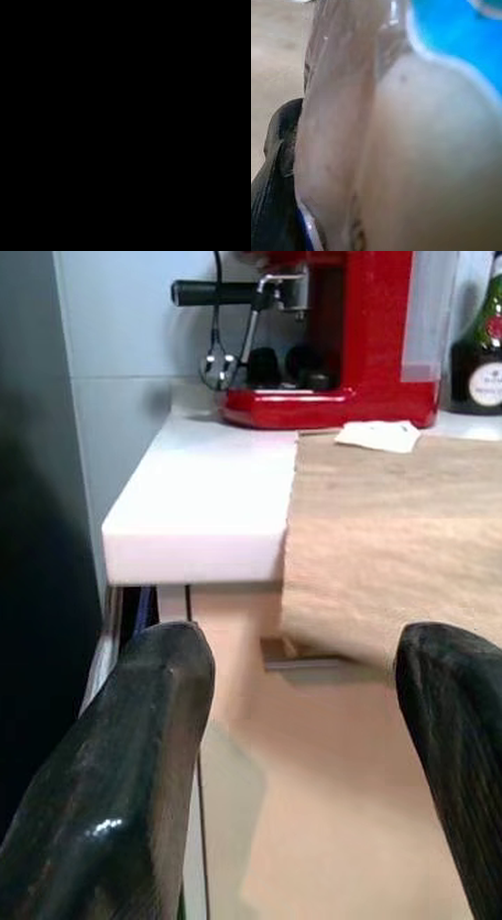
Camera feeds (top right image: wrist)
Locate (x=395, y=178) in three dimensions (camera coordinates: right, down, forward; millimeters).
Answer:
(2, 7, 61)

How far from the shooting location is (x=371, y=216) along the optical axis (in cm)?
6.3

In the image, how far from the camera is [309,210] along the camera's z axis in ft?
0.215

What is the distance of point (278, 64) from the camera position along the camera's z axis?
10.29 inches

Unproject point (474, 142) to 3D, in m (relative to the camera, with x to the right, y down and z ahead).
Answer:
(0.012, 0.002, 0.057)

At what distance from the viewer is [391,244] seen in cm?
6.1

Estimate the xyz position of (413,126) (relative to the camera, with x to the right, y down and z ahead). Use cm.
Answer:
(0.5, 0.0, 6.0)

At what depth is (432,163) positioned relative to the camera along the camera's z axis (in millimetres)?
58

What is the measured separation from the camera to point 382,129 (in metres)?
0.062

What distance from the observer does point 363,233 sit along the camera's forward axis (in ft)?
0.209

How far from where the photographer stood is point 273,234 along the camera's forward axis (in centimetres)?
6.3

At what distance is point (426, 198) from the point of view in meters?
0.058
